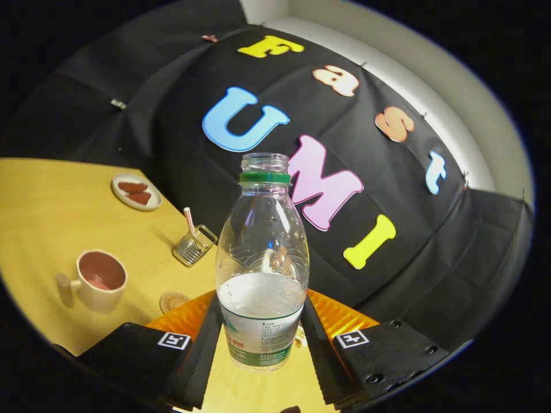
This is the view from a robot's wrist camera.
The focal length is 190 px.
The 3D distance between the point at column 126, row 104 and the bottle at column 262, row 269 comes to 46.7in.
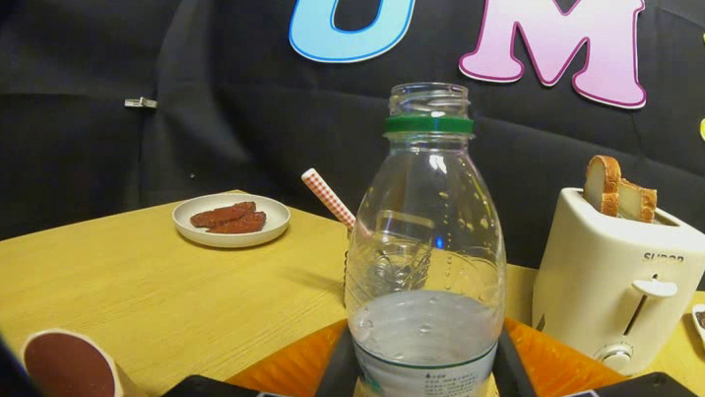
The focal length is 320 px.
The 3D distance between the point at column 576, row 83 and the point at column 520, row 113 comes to 4.8in.
